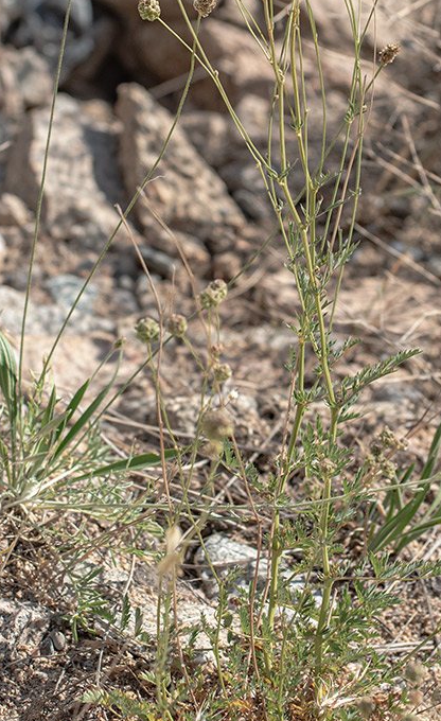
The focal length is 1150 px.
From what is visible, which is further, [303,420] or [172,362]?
[172,362]

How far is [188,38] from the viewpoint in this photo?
3437mm

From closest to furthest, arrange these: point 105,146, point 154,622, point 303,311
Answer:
point 303,311 < point 154,622 < point 105,146

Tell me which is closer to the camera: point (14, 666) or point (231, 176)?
point (14, 666)

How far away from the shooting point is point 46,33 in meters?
3.46

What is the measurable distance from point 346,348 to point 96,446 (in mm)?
602

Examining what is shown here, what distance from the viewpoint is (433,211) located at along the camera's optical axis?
263cm

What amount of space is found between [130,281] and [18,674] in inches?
51.5

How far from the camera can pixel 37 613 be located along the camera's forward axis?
1965mm

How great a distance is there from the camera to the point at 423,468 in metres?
2.16

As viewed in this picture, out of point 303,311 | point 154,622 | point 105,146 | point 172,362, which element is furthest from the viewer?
point 105,146

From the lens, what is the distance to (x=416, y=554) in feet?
7.26

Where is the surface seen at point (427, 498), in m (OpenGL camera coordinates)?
(0.42, -0.28, -2.35)

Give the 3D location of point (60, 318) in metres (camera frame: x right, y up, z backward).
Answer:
(-0.38, 0.10, -2.80)

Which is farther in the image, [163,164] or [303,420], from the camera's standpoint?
[163,164]

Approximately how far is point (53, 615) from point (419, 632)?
0.65m

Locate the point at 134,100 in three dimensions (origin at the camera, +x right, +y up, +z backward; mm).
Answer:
(-240, 719, -3156)

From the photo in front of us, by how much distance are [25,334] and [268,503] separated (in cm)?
89

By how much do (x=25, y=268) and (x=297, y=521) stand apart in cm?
133

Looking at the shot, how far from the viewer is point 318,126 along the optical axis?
3.42 metres

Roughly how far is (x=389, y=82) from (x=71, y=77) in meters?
1.12

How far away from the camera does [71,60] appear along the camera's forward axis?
3.45 metres

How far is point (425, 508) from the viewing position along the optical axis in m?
2.33
